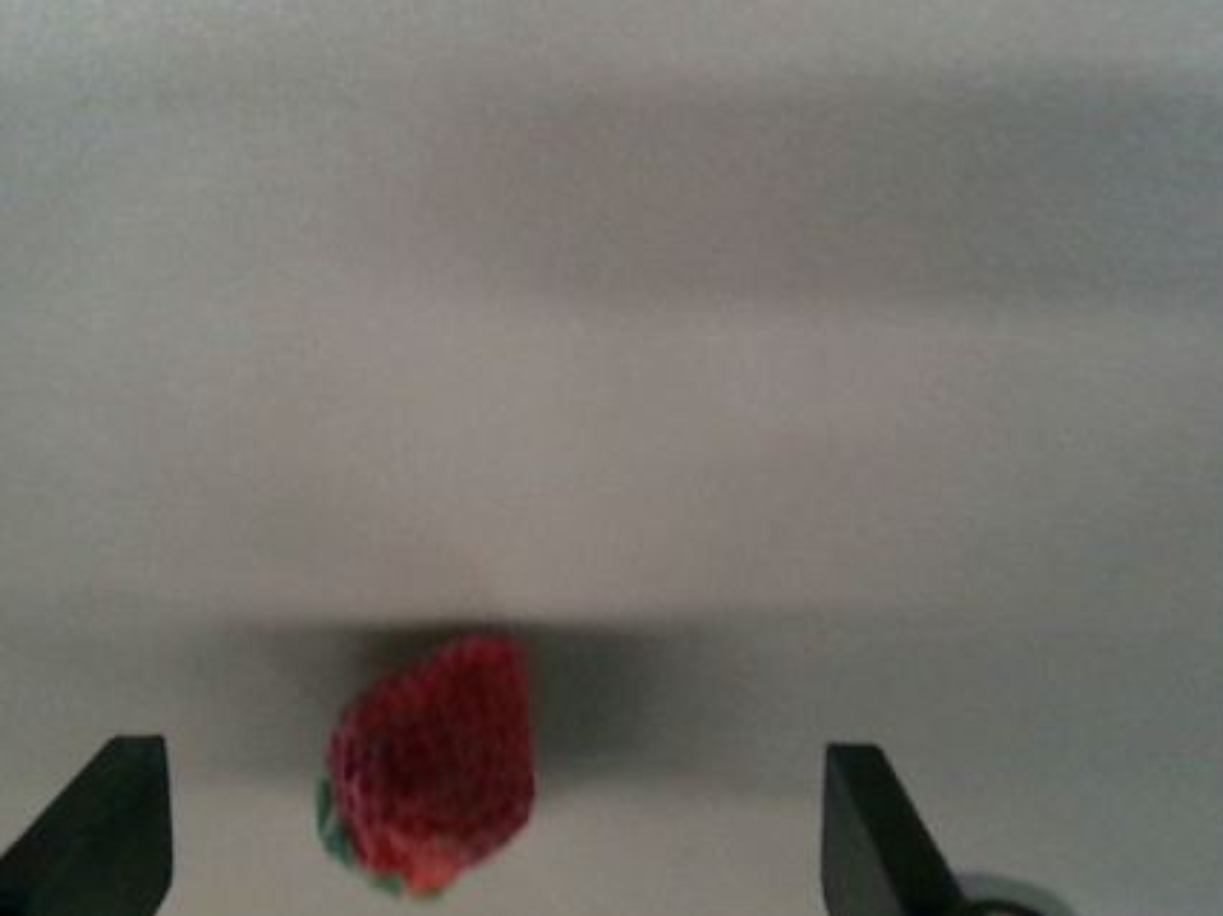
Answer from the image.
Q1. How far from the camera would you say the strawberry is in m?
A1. Roughly 0.157 m from the viewpoint.

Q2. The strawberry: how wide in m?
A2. That'd be about 0.031 m.

